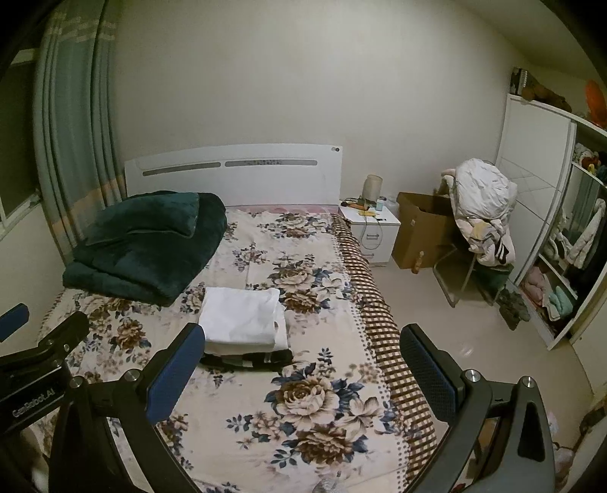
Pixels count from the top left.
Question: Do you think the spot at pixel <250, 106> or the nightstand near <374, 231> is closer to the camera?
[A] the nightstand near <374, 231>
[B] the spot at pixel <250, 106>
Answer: [B] the spot at pixel <250, 106>

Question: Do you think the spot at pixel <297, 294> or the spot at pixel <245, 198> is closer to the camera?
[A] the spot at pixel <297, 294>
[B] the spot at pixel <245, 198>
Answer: [A] the spot at pixel <297, 294>

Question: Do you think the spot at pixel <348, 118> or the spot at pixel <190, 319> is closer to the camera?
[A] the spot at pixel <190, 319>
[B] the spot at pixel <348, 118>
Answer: [A] the spot at pixel <190, 319>

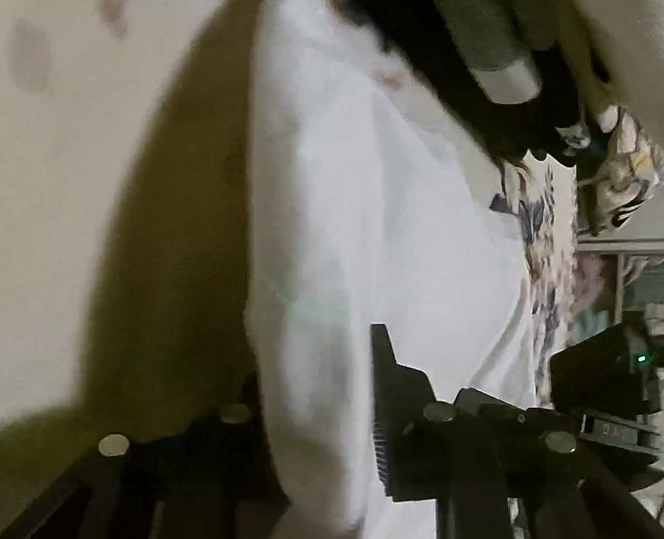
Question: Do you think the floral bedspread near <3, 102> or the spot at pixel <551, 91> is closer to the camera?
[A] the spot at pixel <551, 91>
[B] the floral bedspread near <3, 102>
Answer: [B] the floral bedspread near <3, 102>

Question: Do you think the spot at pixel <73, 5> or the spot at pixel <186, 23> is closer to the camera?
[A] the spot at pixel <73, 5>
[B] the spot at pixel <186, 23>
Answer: [A] the spot at pixel <73, 5>

